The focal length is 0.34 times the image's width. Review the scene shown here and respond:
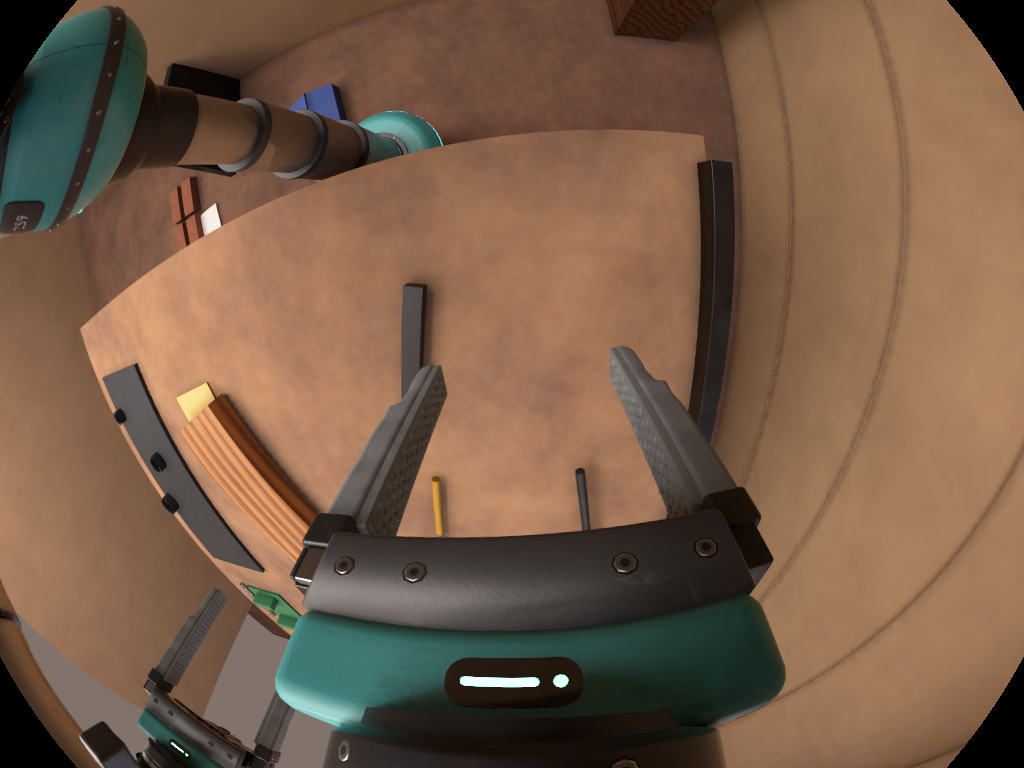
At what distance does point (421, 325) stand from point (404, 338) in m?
0.039

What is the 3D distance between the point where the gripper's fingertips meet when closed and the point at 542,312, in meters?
0.410

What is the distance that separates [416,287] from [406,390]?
0.618ft

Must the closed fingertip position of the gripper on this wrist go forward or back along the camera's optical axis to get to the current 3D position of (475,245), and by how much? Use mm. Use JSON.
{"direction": "forward", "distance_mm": 344}

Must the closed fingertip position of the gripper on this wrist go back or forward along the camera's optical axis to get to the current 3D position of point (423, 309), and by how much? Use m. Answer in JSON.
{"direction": "forward", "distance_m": 0.376}

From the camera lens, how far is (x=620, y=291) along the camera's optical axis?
21.18 inches

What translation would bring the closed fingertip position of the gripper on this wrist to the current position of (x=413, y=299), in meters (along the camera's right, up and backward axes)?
(-0.163, 0.128, -0.362)

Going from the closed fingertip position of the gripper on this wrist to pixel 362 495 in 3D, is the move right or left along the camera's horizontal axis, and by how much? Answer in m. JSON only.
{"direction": "left", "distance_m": 0.049}

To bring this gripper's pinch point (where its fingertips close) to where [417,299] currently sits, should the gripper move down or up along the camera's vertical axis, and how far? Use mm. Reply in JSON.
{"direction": "up", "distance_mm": 128}

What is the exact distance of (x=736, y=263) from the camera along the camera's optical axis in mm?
1268

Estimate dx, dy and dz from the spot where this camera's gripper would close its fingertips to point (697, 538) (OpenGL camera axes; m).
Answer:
(0.027, -0.034, 0.115)

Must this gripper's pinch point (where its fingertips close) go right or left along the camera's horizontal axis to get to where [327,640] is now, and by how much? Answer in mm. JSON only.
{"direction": "left", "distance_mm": 37}

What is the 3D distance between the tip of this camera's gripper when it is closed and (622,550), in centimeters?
12.0

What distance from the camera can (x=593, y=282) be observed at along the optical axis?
1.750 feet

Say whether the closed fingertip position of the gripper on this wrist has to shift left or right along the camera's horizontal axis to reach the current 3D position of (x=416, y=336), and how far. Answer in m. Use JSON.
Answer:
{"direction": "left", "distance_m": 0.164}

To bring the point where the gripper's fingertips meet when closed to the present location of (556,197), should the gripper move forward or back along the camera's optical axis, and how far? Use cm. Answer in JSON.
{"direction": "forward", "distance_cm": 30.6}

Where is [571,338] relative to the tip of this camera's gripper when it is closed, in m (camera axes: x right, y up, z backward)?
(0.093, 0.070, -0.411)

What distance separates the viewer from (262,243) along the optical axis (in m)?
0.501

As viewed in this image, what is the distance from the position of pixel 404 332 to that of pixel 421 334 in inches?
1.15

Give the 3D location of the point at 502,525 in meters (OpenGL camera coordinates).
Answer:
(-0.023, -0.344, -0.803)
